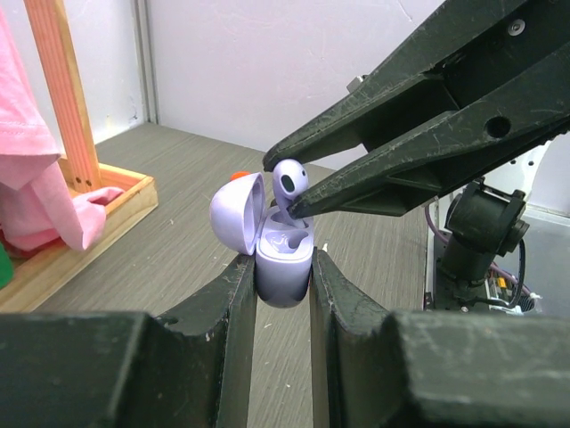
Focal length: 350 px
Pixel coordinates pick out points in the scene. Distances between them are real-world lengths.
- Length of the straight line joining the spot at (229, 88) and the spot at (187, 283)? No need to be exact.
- 21 inches
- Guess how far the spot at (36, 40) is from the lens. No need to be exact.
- 18 inches
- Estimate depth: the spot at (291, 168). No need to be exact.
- 5 inches
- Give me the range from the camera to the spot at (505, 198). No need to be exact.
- 16 inches
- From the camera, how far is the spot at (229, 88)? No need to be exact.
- 32 inches
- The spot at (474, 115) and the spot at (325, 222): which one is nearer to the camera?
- The spot at (474, 115)
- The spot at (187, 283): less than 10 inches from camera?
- No
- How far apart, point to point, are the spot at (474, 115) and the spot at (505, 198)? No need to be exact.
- 14 inches
